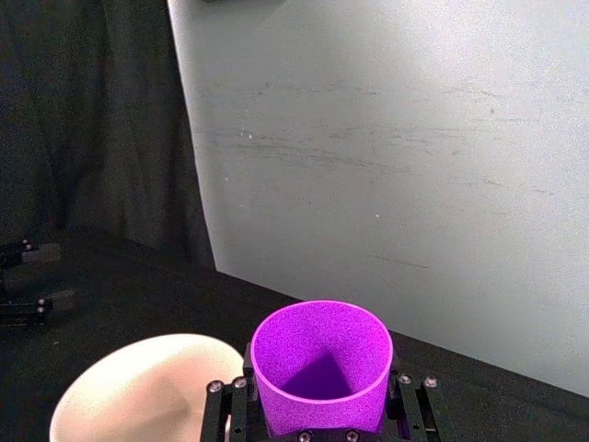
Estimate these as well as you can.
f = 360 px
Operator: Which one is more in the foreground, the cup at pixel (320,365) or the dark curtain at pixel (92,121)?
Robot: cup
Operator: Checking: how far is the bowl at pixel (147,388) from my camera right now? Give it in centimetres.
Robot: 31.2
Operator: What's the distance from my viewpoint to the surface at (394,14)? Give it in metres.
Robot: 0.618
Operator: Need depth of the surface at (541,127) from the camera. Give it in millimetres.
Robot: 551
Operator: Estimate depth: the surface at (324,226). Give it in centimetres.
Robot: 81.8
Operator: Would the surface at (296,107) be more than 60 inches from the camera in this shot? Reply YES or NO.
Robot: NO
